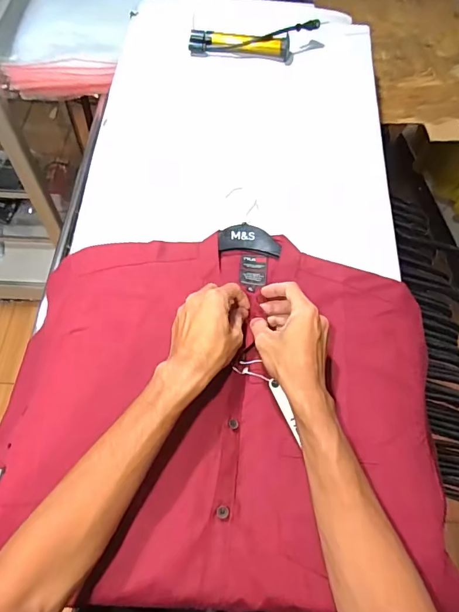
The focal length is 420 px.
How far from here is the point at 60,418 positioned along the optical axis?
472mm

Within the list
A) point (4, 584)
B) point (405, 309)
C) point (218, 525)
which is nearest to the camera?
point (4, 584)

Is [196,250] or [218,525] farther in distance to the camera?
[196,250]

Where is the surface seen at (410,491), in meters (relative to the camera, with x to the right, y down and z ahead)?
(0.189, 0.194, 0.441)

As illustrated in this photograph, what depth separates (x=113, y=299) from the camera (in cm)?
54.6

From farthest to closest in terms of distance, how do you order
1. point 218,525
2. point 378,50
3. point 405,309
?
point 378,50, point 405,309, point 218,525

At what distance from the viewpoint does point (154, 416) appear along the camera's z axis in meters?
0.402

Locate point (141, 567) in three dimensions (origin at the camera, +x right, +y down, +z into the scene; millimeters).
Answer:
(-83, 248, 399)

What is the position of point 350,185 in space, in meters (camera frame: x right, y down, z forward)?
(0.195, -0.193, 0.676)

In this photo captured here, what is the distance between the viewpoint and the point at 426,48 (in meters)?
1.011

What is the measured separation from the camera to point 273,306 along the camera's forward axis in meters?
0.528

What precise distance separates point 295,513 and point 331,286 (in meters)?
0.280

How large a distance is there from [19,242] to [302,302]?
1.464m

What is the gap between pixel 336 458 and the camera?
401 mm

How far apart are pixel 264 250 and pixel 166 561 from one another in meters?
0.390

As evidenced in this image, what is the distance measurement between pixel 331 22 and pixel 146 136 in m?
0.458

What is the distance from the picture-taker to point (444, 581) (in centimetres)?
41.6

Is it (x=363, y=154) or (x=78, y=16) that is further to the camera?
(x=78, y=16)

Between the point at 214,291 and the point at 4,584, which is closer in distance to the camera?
the point at 4,584

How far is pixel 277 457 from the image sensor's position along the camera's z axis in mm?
462

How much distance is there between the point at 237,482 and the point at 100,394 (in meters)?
0.188

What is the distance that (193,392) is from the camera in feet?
1.378

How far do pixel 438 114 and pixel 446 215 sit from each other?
1028mm
